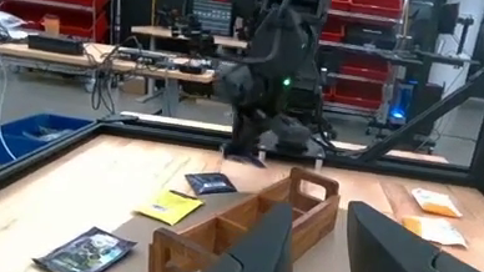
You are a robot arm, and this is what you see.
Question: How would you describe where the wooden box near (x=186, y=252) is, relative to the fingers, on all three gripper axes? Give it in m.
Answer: Left: 0.093 m, down: 0.137 m and forward: 0.190 m

